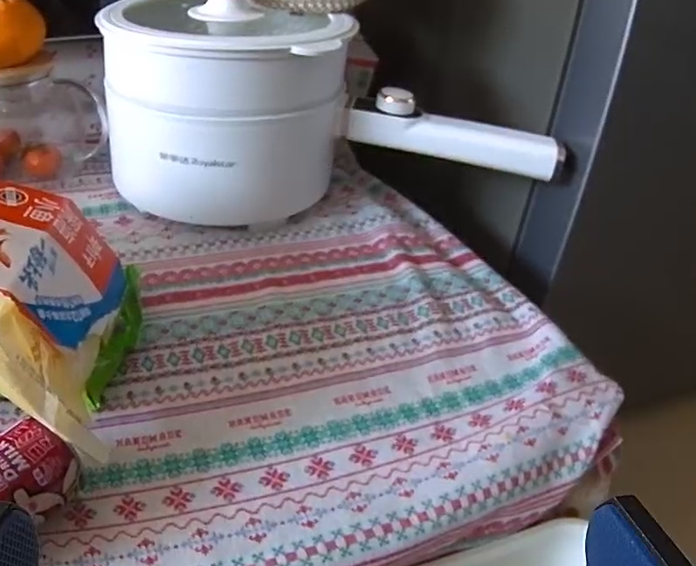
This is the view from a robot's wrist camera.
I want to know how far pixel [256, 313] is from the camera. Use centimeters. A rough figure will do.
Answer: 50 cm
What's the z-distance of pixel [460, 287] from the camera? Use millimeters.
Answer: 561 mm
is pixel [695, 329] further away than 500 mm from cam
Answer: Yes
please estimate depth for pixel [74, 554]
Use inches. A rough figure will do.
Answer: 12 in
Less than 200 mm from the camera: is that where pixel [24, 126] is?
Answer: No
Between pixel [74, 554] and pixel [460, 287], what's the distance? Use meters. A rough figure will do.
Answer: 0.38 m
